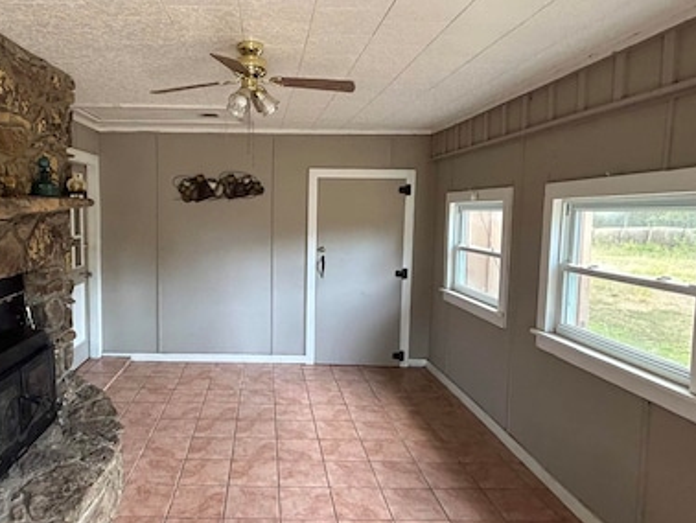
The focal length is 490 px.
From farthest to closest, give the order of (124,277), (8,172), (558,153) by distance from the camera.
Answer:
(124,277)
(558,153)
(8,172)

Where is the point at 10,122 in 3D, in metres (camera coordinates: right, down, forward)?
(-1.48, -0.61, 1.89)

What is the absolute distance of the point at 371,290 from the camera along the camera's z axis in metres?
4.95

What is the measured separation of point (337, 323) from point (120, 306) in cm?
218

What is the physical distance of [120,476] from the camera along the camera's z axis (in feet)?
7.61

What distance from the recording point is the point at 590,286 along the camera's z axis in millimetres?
2870

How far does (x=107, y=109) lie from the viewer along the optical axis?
3.53m

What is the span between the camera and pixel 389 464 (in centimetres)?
312

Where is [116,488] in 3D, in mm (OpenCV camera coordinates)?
(-1139, 1111, 2244)

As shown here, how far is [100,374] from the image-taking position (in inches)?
164

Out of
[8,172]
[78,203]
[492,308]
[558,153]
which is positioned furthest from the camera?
[492,308]

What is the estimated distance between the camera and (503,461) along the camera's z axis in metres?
3.31

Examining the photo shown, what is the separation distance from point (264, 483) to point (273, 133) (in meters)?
3.11

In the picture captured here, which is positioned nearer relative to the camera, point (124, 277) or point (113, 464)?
point (113, 464)

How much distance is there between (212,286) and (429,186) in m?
2.34

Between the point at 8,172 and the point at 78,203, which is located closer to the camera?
the point at 8,172

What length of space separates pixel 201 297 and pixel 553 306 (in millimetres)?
3092

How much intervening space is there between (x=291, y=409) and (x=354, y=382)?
2.91 ft

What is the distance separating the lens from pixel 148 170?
443cm

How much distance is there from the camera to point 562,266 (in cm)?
298

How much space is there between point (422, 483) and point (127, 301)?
3187 mm

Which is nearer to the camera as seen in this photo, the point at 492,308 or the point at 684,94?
the point at 684,94

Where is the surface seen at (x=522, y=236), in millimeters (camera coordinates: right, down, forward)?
(1066, -165, 3348)
